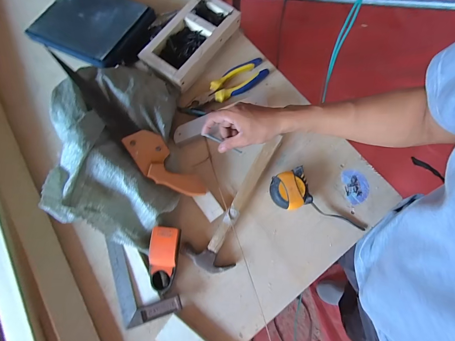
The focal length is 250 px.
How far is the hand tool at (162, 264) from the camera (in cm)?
45.7
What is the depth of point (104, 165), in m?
0.402
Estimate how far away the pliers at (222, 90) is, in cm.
54.6
